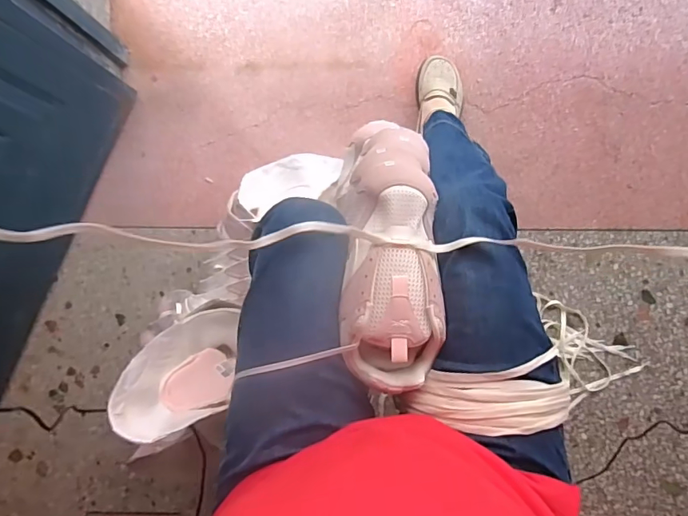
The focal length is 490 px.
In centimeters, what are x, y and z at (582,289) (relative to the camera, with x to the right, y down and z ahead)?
(45.8, 6.1, 89.5)

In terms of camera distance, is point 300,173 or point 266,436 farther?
point 300,173

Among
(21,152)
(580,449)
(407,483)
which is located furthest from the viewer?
(580,449)

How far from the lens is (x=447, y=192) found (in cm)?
54.3

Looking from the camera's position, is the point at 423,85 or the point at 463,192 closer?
the point at 463,192

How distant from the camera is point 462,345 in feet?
1.594

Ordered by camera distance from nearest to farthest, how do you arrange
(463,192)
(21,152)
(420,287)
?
(420,287) < (463,192) < (21,152)

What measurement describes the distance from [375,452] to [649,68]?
951mm

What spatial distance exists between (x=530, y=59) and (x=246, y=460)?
0.883m

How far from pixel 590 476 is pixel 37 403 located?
1.072m

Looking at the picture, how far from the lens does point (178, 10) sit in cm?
103.0

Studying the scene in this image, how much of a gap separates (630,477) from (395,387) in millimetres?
706

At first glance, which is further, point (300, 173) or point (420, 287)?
point (300, 173)

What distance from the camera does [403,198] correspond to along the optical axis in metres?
0.485

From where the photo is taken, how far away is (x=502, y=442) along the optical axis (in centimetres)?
45.7

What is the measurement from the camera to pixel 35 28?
74.5 cm

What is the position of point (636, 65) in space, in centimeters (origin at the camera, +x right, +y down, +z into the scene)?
(58.9, -38.9, 92.6)

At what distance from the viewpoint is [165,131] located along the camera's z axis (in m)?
0.993

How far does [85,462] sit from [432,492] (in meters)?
0.863

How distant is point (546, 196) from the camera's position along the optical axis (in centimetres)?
91.3

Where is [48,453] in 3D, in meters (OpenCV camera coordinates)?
(-0.571, 0.380, 1.005)

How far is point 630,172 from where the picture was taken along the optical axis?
0.904 m

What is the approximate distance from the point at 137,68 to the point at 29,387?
2.163 feet
